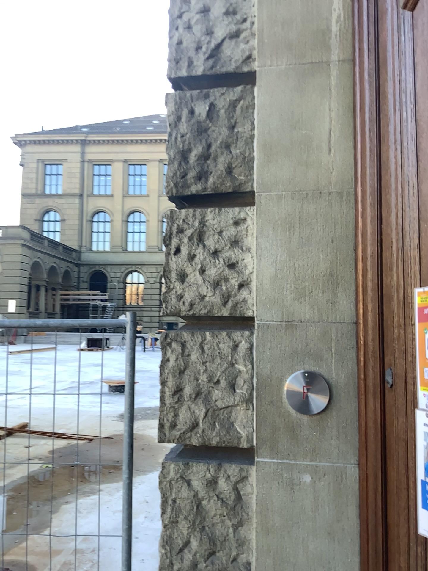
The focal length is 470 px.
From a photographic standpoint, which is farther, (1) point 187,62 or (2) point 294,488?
(1) point 187,62

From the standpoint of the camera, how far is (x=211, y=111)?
2.00 meters

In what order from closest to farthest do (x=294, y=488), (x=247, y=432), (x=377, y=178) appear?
(x=377, y=178)
(x=294, y=488)
(x=247, y=432)

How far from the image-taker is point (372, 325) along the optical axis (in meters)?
1.59

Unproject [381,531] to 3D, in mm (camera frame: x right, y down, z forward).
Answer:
(529, 791, 1490)

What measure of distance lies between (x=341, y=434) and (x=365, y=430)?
0.15 m

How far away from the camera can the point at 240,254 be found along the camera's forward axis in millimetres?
1903

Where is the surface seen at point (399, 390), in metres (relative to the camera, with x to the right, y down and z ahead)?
(0.53, 0.32, 1.35)

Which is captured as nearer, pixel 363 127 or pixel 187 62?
pixel 363 127

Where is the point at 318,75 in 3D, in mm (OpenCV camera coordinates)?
(415, -798, 1858)

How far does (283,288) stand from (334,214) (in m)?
0.34

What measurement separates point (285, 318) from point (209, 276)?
35 centimetres

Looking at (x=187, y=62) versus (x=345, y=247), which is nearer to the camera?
(x=345, y=247)

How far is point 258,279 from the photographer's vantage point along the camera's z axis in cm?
183

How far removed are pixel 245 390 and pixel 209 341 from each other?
0.24 metres

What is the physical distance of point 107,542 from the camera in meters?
4.07

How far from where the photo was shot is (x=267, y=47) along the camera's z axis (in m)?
1.92

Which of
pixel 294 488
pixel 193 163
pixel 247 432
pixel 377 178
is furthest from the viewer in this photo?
pixel 193 163

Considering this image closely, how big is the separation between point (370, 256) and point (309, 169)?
1.43ft

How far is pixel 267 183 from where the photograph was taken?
1.86 m

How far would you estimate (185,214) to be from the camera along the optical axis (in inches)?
77.8

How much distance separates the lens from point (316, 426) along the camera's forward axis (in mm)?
1740

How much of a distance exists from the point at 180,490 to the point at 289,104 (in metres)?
1.58
